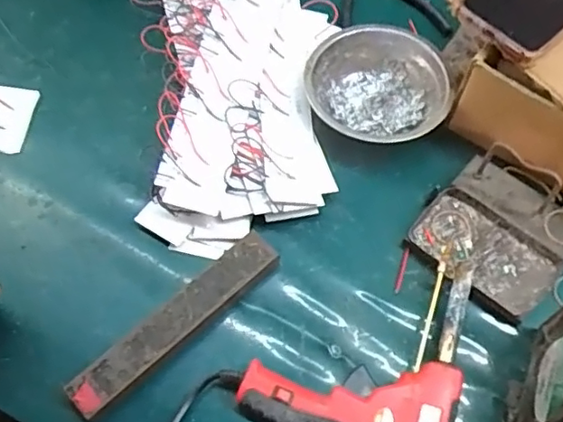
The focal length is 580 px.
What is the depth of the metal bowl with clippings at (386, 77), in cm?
52.9
